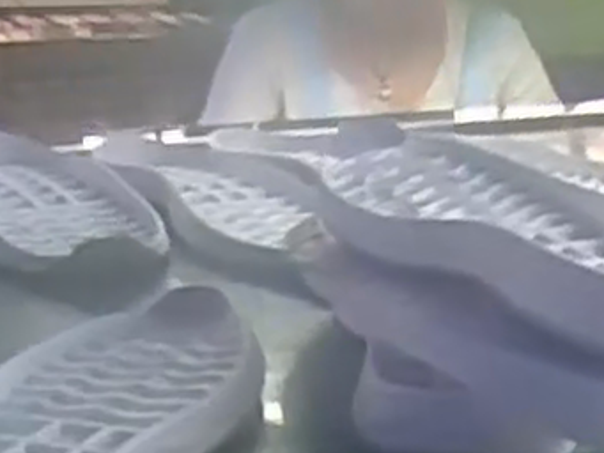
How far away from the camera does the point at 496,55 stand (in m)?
1.54

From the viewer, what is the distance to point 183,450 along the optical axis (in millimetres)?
410

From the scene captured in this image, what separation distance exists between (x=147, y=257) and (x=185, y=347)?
4.72 inches

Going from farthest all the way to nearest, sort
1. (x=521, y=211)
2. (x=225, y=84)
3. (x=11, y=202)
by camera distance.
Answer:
(x=225, y=84) → (x=11, y=202) → (x=521, y=211)

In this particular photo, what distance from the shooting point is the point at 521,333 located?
1.305 feet

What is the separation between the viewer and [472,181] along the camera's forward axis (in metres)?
0.54

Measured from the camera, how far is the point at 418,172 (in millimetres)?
550

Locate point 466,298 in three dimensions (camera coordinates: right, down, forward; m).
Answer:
(0.056, 0.024, 0.428)

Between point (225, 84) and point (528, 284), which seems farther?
point (225, 84)

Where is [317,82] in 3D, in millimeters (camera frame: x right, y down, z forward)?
(19, -163, 1465)

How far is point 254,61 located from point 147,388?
3.359ft

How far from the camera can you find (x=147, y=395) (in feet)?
1.50

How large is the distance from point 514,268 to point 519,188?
125 millimetres

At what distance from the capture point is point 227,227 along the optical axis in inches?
27.04

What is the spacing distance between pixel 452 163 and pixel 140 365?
16.5cm

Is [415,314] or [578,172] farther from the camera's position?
[578,172]

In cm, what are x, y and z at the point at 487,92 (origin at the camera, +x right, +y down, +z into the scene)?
(22.3, -16.0, 153.2)

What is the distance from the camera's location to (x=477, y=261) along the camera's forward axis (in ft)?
1.42

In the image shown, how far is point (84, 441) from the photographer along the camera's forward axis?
1.365 ft

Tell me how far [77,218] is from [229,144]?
0.16 metres

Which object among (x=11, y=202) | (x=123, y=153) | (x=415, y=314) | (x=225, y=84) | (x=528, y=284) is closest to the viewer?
(x=528, y=284)

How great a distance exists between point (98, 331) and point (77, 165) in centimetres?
25.9

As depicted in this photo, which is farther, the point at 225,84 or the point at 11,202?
the point at 225,84
